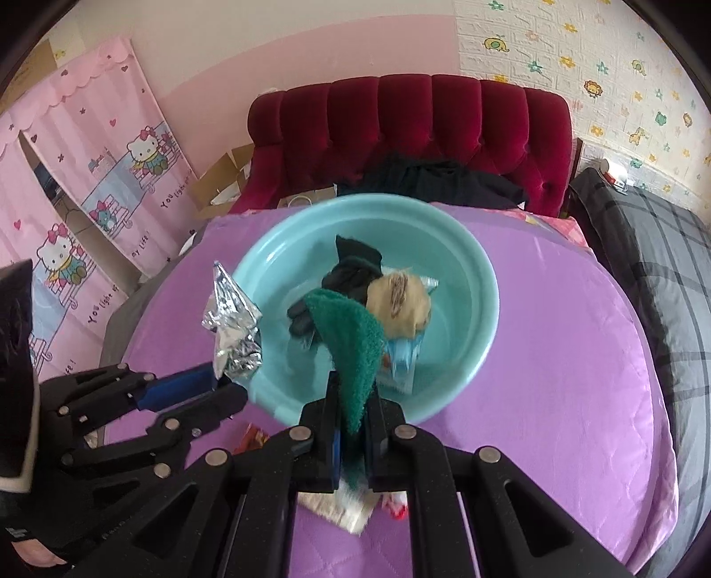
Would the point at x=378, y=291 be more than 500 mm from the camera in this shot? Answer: no
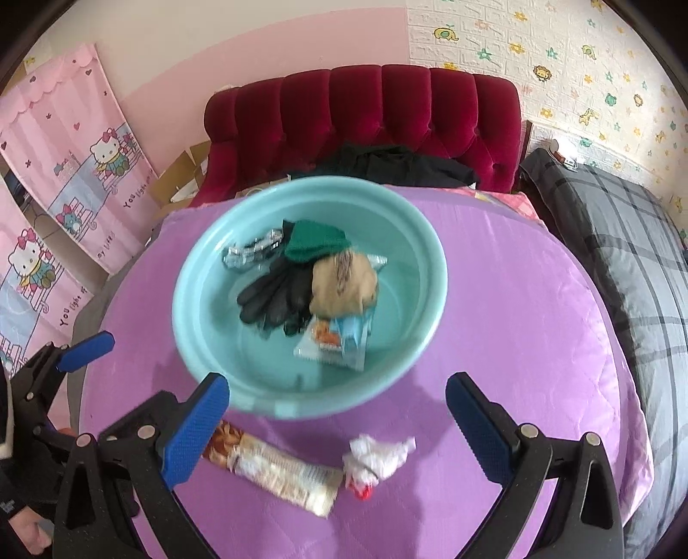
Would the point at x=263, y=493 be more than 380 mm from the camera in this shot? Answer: no
